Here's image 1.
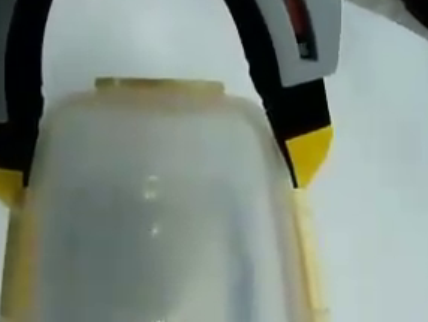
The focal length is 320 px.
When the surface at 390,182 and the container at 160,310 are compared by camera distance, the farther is the surface at 390,182.
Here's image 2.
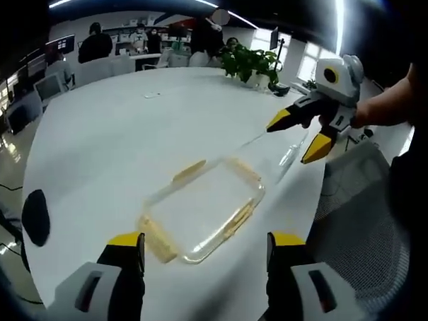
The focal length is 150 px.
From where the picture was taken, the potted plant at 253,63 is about 0.69 m away.
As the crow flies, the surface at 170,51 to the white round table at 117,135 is 2.83 m.
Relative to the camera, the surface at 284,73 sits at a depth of 4.29 m.
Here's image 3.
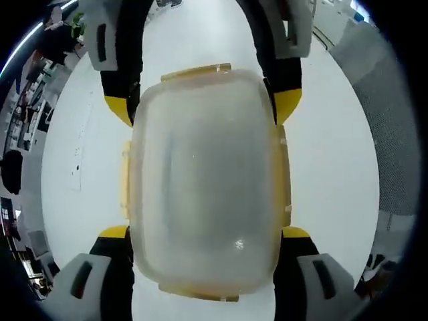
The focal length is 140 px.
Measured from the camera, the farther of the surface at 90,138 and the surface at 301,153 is the surface at 90,138.
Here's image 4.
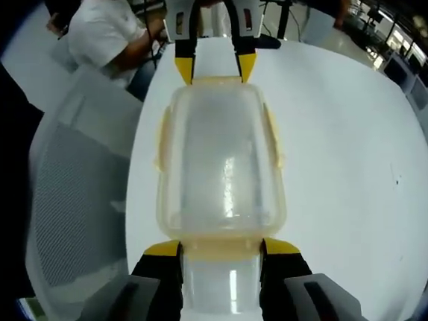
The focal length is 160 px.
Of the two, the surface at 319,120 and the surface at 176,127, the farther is the surface at 319,120.
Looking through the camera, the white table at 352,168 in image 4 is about 0.21 m away.
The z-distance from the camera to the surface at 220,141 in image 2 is 0.32 m.
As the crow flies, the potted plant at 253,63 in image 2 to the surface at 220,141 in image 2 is 0.65 m.
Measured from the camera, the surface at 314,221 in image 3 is 0.12 m away.
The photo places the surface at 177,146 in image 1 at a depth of 0.17 m.
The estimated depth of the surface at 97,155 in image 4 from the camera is 0.21 m.
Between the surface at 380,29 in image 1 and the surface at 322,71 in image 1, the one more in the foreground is the surface at 322,71 in image 1.
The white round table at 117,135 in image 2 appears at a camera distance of 0.28 m.
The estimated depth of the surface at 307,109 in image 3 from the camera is 0.14 m.
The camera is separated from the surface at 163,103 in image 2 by 0.43 m.
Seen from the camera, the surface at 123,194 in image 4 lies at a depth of 0.25 m.
